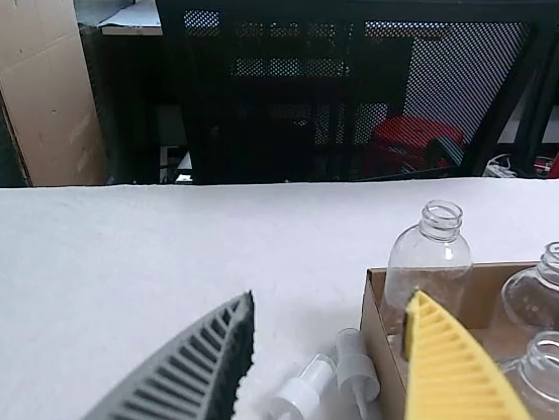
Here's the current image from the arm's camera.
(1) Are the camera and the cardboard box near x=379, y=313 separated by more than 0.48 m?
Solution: No
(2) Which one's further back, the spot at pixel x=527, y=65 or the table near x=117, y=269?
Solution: My answer is the spot at pixel x=527, y=65.
